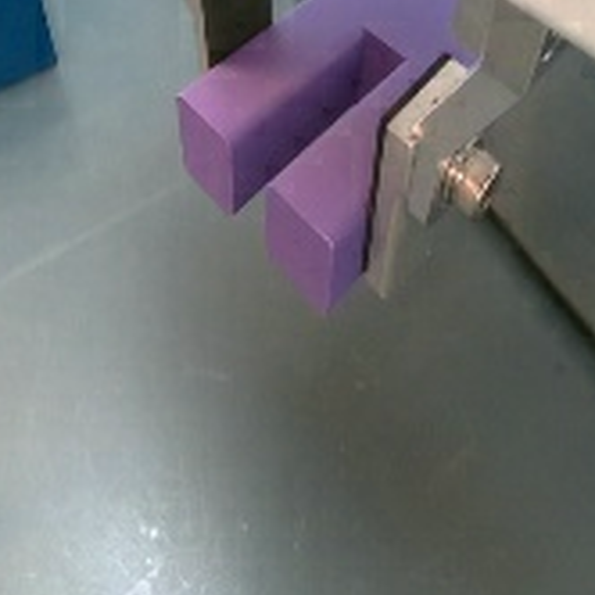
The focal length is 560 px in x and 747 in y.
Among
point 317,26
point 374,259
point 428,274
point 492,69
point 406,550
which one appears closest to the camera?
point 492,69

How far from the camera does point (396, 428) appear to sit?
0.208m

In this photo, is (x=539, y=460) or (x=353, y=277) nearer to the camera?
(x=353, y=277)

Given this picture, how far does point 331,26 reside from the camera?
15.1 centimetres

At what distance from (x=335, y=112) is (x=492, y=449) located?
0.371 feet

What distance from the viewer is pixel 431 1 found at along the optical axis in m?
0.157

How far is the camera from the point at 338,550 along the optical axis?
0.617 ft

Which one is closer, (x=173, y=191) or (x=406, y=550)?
(x=406, y=550)

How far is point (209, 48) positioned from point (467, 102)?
0.072 meters

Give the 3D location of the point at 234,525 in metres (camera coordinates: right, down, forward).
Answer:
(-0.021, 0.058, 0.189)

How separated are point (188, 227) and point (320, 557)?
11.9 cm

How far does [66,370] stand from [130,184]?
0.074 meters

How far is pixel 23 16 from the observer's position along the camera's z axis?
26.2cm

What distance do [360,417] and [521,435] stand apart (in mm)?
60

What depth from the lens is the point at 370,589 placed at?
0.183 m

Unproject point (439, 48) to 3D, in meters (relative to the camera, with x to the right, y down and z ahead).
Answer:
(0.037, -0.050, 0.148)

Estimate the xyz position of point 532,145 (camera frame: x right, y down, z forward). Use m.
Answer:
(0.100, -0.049, 0.238)

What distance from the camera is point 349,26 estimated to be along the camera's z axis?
5.98 inches

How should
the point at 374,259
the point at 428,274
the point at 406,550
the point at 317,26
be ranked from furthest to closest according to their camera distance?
the point at 428,274
the point at 406,550
the point at 317,26
the point at 374,259

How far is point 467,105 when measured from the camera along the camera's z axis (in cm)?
10.2

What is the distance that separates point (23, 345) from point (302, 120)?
0.137 meters

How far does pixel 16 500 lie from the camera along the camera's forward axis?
7.42 inches

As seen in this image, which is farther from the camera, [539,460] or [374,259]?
[539,460]
